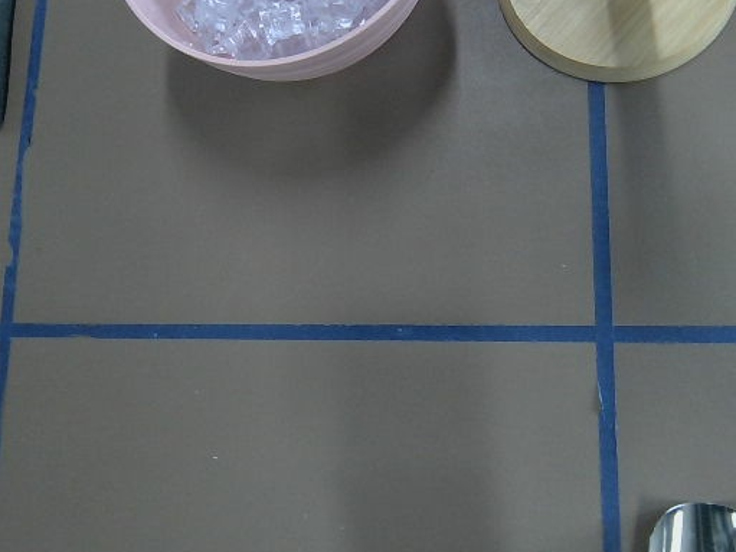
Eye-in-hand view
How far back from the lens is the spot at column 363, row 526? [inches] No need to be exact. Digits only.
16
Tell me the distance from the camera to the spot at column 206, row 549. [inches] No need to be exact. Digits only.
17
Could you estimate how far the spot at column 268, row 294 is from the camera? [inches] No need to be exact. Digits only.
17
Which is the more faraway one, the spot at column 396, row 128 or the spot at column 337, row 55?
spot at column 396, row 128
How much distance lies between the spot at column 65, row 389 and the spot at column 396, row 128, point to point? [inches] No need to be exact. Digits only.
11
